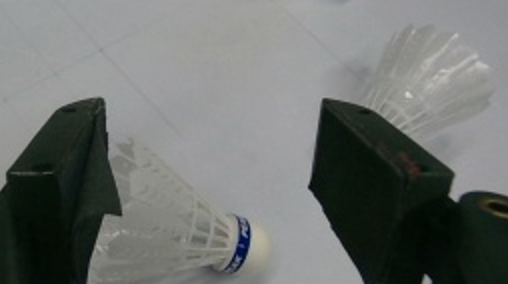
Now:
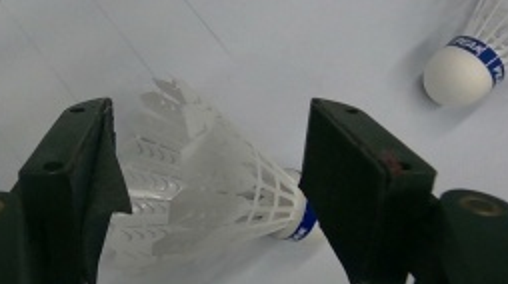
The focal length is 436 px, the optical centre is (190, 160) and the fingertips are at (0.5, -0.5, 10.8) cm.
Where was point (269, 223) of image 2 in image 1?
[207, 250]
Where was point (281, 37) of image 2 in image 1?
[221, 124]
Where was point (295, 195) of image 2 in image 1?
[229, 227]
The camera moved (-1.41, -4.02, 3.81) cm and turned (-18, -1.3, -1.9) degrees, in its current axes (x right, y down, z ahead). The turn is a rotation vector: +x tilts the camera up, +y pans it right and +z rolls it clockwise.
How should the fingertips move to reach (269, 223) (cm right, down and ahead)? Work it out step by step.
Same point in image 1: (207, 250)
Lens distortion: small
With the camera's turn undone = (207, 250) rotated by (18, 1.3, 1.9) degrees = (216, 112)
Parallax in y = 112 − 223 = -111 px
Pixels from centre = 112 − 160 = -48 px
Depth = (focal length × move down − pixels from centre × move ahead) ÷ parallax = (436 × (-4.02) − (-48) × 3.81) ÷ (-111) = (-1752.72 − (-182.88)) ÷ (-111) = -1569.84 ÷ (-111) = 14.1 cm
Right of the camera = (x − centre x) × depth ÷ focal length = (269 − 190) × 14.1 ÷ 436 = 2.6 cm
Down from the camera = (y − centre y) × depth ÷ focal length = (223 − 160) × 14.1 ÷ 436 = 2.0 cm
Offset = (right, down, depth) − fingertips = (2.6, 2.0, 14.1) − (0.5, -0.5, 10.8) = (2.1, 2.5, 3.3) cm
Would closing now pinch that exact spot? no
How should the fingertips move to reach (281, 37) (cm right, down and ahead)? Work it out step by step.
Same point in image 1: (221, 124)
Lens distortion: small
With the camera's turn undone = (221, 124) rotated by (18, 1.3, 1.9) degrees = (238, -21)
Parallax in y = -21 − 37 = -58 px
Pixels from centre = -21 − 160 = -181 px
Depth = (focal length × move down − pixels from centre × move ahead) ÷ parallax = (436 × (-4.02) − (-181) × 3.81) ÷ (-58) = (-1752.72 − (-689.61)) ÷ (-58) = -1063.11 ÷ (-58) = 18.3 cm
Right of the camera = (x − centre x) × depth ÷ focal length = (281 − 190) × 18.3 ÷ 436 = 3.8 cm
Down from the camera = (y − centre y) × depth ÷ focal length = (37 − 160) × 18.3 ÷ 436 = -5.2 cm
Offset = (right, down, depth) − fingertips = (3.8, -5.2, 18.3) − (0.5, -0.5, 10.8) = (3.3, -4.7, 7.5) cm
Would closing now pinch that exact spot? no
